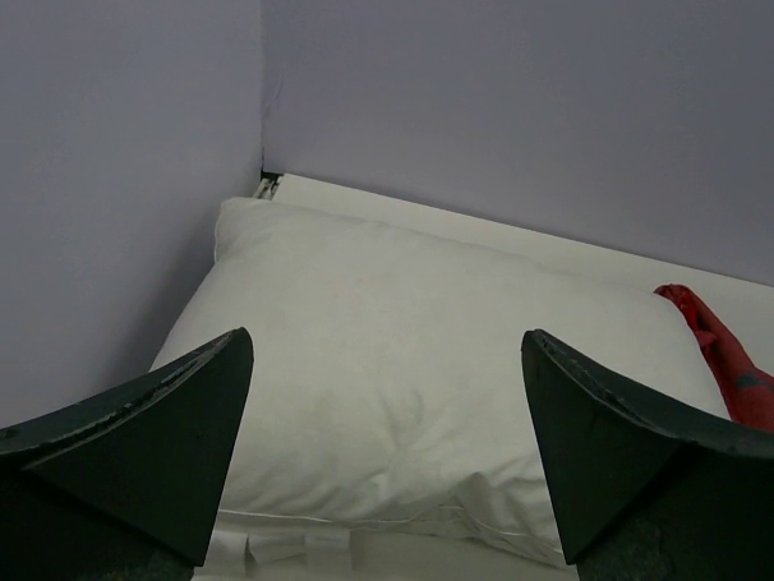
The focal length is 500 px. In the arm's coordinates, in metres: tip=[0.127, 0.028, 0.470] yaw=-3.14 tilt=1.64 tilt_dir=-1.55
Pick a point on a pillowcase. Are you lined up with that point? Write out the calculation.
Pillowcase: at (387, 420)
Spot straight below the gripper: (326, 554)
Error right in the picture ≈ 0.038 m
Error up in the picture ≈ 0.106 m
Picture right, in the arm's axes = (cos(yaw), sin(yaw)) = (cos(-3.14), sin(-3.14)) = (-1.000, -0.002)
Picture up, in the arm's axes = (-sin(yaw), cos(yaw)) = (0.002, -1.000)
Move = error right × picture right + error up × picture up = 0.038 × (-1.000, -0.002) + 0.106 × (0.002, -1.000) = (-0.038, -0.106) m
Target = tip + move = (0.127, 0.028) + (-0.038, -0.106) = (0.089, -0.078) m
Distance to move = √((-0.038)² + (-0.106)²) = 0.113 m
Lined up (within 0.02 m)? 0.113 ≥ 0.02, so no
